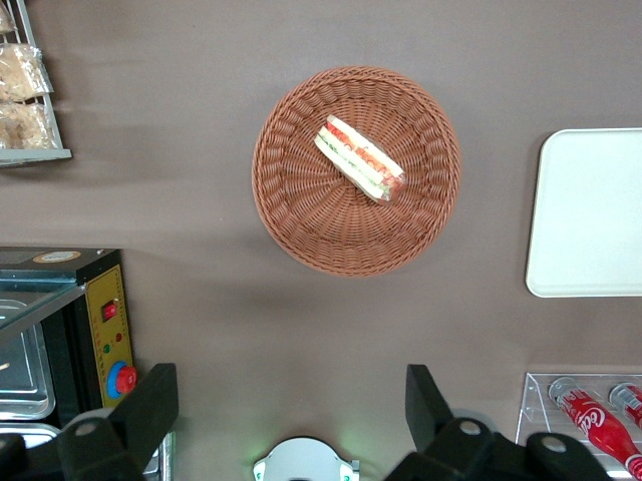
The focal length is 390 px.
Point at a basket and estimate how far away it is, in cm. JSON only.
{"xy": [301, 225], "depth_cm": 60.6}
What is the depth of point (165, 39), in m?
0.553
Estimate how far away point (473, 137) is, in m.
0.577
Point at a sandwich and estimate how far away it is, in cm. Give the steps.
Position in the image: (359, 158)
Edges: (345, 174), (372, 143)
Apparent size = sqrt((372 - 345)^2 + (174 - 143)^2) = 41 px
True size ≈ 5.2 cm
Distance from the camera = focal length * true size / apparent size = 390 * 5.2 / 41 = 49.5 cm
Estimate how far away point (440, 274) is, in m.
0.634
